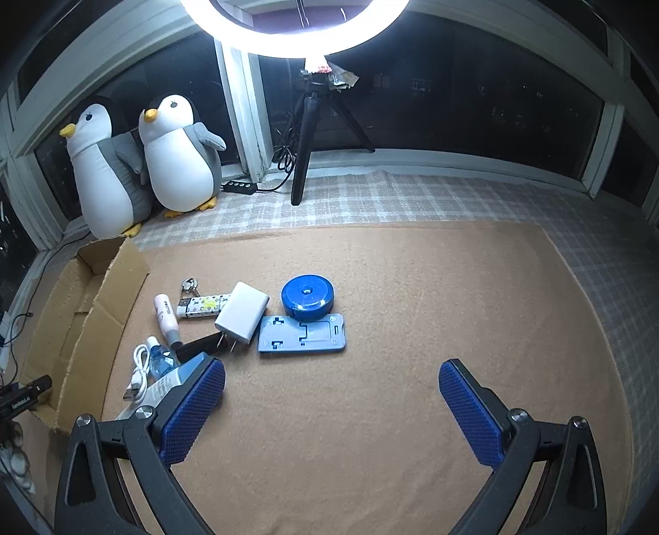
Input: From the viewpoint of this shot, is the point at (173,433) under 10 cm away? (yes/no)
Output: yes
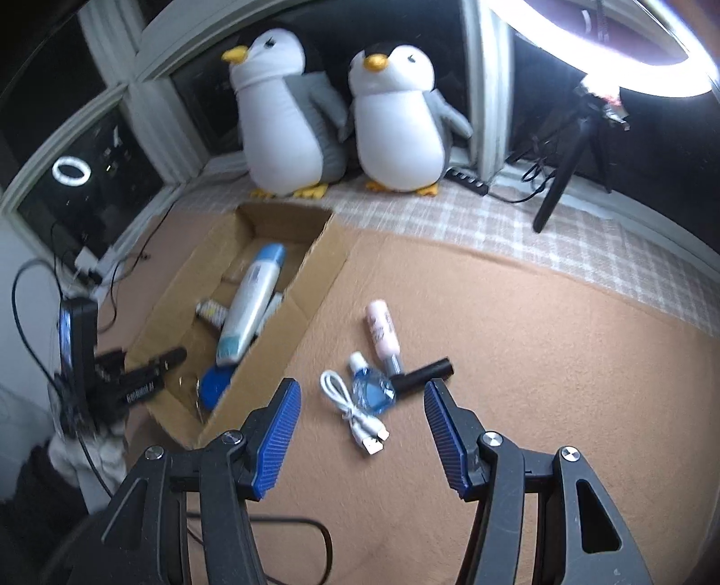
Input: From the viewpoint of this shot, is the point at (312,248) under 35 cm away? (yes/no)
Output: yes
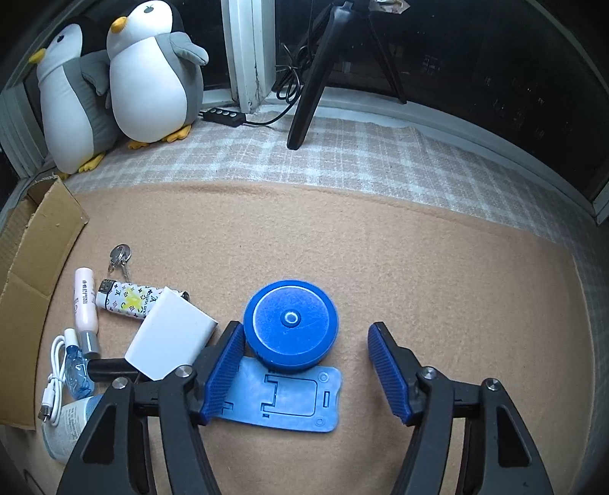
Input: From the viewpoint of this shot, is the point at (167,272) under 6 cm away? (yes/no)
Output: no
